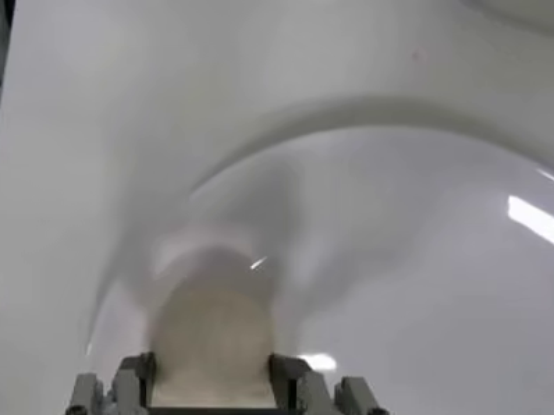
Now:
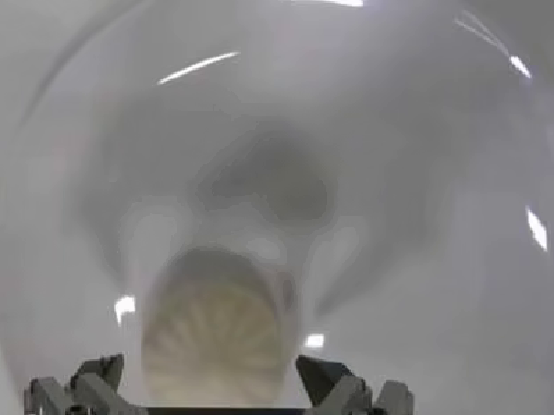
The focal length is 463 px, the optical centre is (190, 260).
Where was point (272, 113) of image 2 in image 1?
[362, 261]
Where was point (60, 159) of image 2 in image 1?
[154, 302]
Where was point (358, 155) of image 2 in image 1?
[448, 303]
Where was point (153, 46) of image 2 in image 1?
[250, 198]
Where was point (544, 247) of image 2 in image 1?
out of view
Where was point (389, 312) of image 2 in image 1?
out of view
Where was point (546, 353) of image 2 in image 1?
out of view
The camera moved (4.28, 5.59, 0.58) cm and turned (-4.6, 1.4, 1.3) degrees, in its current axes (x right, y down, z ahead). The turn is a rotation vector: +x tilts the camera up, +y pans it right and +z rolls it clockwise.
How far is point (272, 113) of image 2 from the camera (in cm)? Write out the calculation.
Same point in image 1: (362, 261)
Lens distortion: small
Without the rotation = (362, 261) rotated by (4.6, -1.4, -1.3) degrees = (349, 220)
Shift in y = 220 - 113 = 107 px
Pixels from centre = 220 - 260 = -40 px
Depth = (focal length * move down - pixels from centre * move ahead) / shift = (463 * 5.59 - (-40) * 0.58) / 107 = (2588.17 - (-23.2)) / 107 = 2611.37 / 107 = 24.4 cm
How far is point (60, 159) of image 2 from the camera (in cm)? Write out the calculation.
Same point in image 1: (154, 302)
Lens distortion: small
Without the rotation = (154, 302) rotated by (4.6, -1.4, -1.3) degrees = (143, 266)
Shift in y = 266 - 159 = 107 px
Pixels from centre = 266 - 260 = 6 px
Depth = (focal length * move down - pixels from centre * move ahead) / shift = (463 * 5.59 - 6 * 0.58) / 107 = (2588.17 - 3.48) / 107 = 2584.69 / 107 = 24.2 cm
